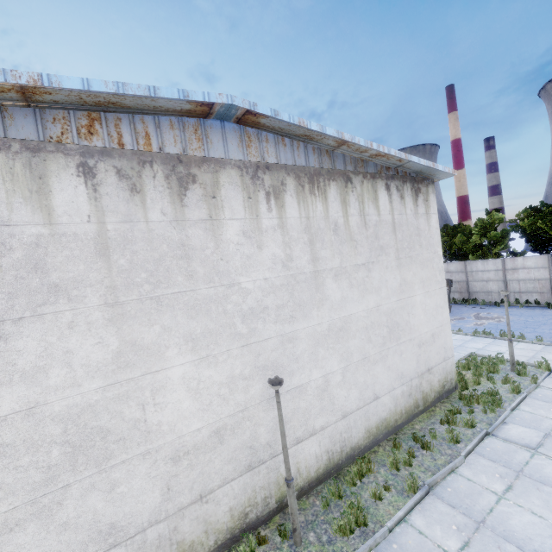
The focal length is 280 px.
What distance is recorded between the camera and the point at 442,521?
5582 mm

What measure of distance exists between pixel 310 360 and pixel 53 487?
5.19 m

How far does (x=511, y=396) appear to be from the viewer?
31.4 feet

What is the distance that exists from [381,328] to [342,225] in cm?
334

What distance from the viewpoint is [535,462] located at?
669cm

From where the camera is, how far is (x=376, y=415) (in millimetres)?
8078

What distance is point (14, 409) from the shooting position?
4047 mm

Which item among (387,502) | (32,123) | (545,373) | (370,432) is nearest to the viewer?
(32,123)

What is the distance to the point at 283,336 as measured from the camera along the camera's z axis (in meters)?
6.52

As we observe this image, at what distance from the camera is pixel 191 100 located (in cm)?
502

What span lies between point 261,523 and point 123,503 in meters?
3.05

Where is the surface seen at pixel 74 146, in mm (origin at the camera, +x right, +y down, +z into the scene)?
(-3329, -2146, 4562)

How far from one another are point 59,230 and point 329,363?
251 inches

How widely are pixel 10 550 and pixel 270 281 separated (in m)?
5.83

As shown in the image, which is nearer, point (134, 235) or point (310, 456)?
point (134, 235)

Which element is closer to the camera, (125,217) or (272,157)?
(125,217)

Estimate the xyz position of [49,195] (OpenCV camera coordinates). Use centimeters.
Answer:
(-358, -127, 436)

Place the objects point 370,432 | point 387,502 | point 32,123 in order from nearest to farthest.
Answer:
point 32,123, point 387,502, point 370,432

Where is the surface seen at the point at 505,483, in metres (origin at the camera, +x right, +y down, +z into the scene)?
(5.20, 4.69, 6.24)

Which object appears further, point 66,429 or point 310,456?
point 310,456

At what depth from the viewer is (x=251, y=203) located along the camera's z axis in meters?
6.23

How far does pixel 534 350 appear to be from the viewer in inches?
512

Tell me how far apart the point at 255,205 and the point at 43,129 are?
12.5 feet
